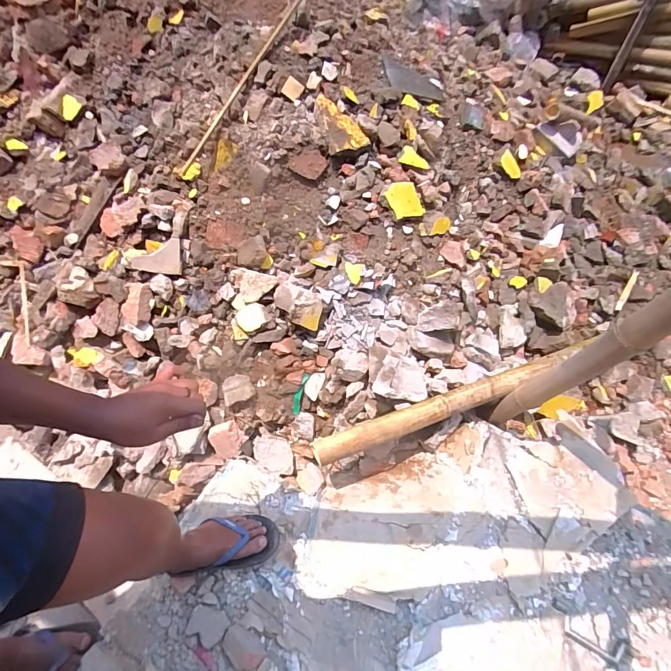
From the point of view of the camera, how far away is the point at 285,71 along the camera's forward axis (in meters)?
1.116

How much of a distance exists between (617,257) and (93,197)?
1644mm

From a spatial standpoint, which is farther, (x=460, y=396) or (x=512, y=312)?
(x=512, y=312)

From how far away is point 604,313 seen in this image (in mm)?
1275

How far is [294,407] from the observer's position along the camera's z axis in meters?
1.094

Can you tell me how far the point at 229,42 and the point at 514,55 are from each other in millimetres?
1304

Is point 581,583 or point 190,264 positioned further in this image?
point 190,264

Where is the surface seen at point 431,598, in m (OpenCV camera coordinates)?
(0.205, 0.562, 0.837)

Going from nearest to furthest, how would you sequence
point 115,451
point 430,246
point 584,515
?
point 584,515, point 115,451, point 430,246

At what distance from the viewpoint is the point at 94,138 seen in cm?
117.1

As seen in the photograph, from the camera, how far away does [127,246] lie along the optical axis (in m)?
1.146

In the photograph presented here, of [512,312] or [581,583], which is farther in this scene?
[512,312]

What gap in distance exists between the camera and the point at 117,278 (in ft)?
3.683

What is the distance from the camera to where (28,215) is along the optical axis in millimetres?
1175

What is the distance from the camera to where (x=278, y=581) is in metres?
0.879

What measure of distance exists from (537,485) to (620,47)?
1850mm

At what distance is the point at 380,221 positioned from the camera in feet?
3.743

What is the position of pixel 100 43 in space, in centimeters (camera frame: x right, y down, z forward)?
(-72.5, -90.1, 123.4)

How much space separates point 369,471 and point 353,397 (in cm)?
20.9

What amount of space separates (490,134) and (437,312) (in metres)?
0.634

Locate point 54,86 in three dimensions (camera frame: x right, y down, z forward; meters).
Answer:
(-0.840, -0.743, 1.193)

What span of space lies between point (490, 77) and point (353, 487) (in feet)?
5.019

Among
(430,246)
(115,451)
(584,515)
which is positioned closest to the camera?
(584,515)
